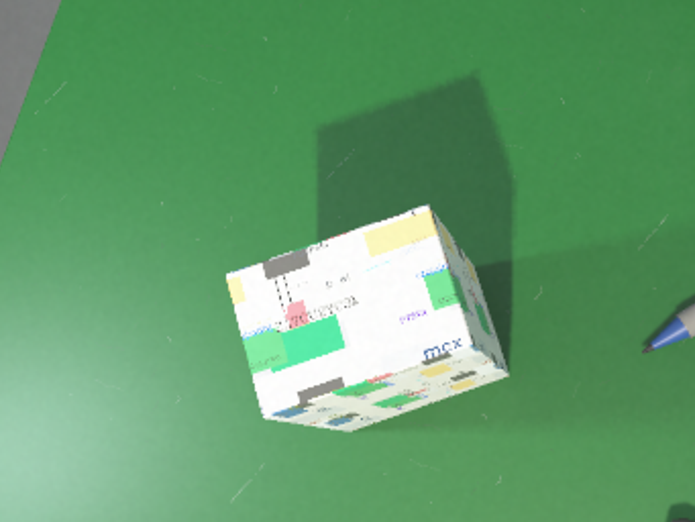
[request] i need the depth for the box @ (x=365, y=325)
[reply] 52.7 cm.
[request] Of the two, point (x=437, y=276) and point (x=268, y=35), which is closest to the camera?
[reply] Point (x=437, y=276).
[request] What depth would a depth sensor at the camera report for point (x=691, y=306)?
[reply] 64.2 cm.
